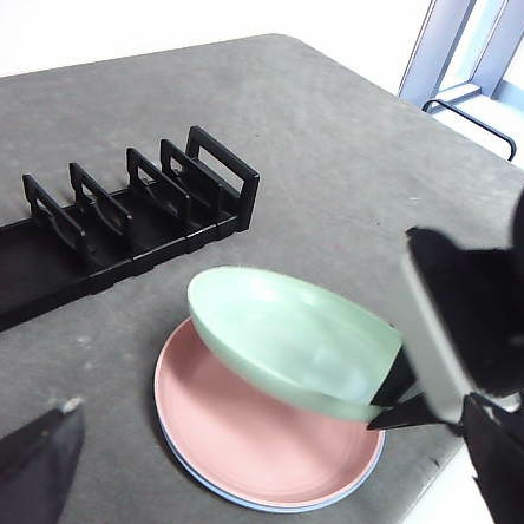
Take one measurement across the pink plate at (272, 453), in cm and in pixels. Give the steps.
Physical span ≈ 18.1 cm
Opposite edges: (155, 375), (350, 489)
Apparent span = √((350 − 155)² + (489 − 375)²) = 226 px
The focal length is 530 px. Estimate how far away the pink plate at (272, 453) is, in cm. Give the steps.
Depth = focal length × physical span ÷ apparent span = 530 × 18.1 ÷ 226 = 42.4 cm
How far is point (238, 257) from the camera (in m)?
0.622
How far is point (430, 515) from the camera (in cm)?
45.2
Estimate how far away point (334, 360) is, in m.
0.448
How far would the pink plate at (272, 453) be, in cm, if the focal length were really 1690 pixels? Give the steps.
Depth = focal length × physical span ÷ apparent span = 1690 × 18.1 ÷ 226 = 135.3 cm
